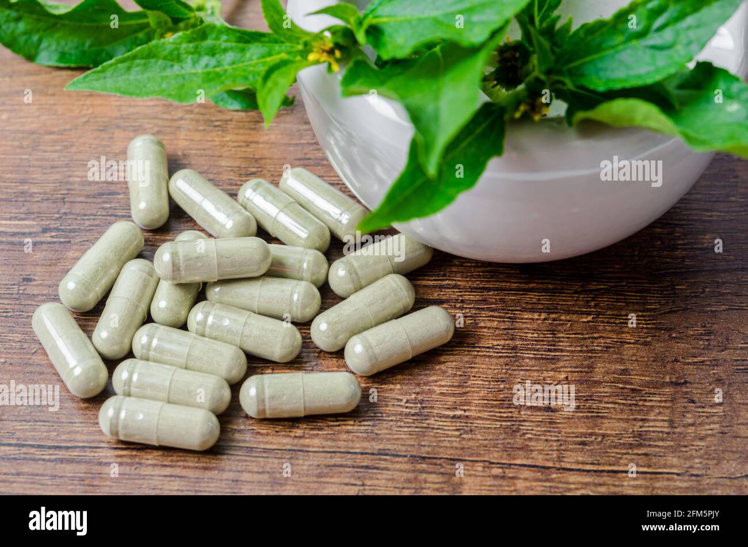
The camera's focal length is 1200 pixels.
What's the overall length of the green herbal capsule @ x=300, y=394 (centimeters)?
2.2 cm
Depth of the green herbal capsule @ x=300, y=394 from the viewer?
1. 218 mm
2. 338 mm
1
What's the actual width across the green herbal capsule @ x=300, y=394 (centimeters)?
0.8 cm
